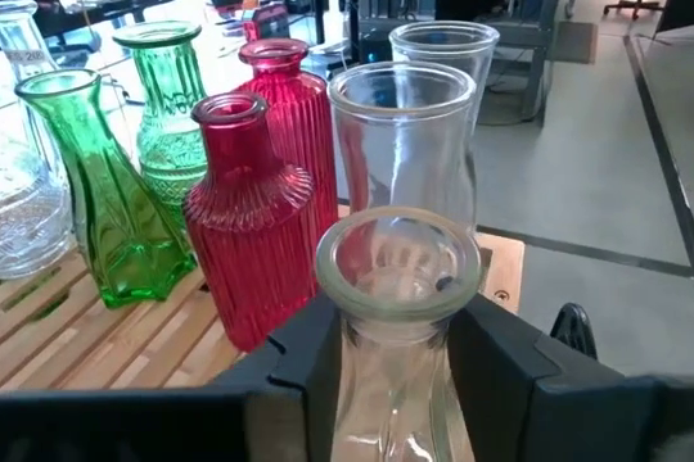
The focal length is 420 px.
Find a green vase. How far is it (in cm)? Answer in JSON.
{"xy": [134, 248], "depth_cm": 24.0}
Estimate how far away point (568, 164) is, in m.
2.400
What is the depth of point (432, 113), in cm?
12.0
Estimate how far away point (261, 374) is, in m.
0.062
